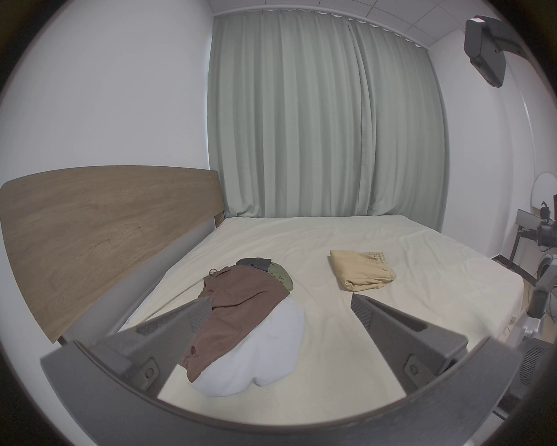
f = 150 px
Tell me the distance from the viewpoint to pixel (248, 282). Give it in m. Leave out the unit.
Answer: 0.486
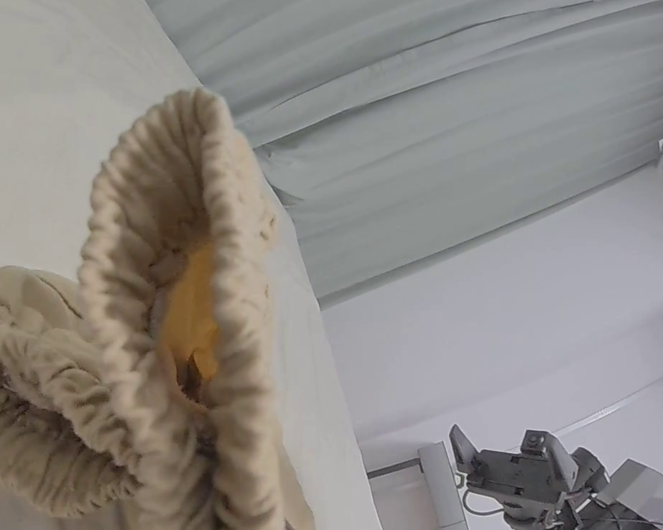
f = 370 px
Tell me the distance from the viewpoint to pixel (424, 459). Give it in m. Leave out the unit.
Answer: 2.258
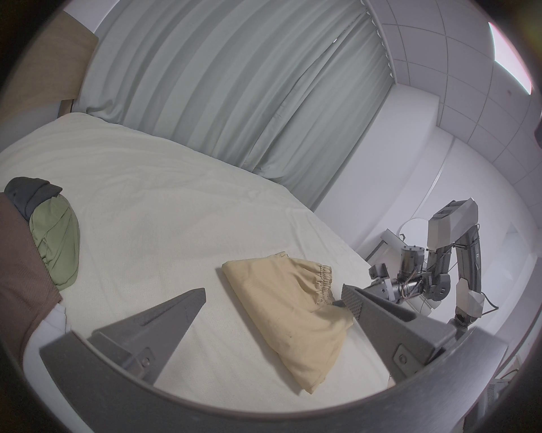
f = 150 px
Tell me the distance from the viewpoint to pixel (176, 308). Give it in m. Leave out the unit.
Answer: 0.059
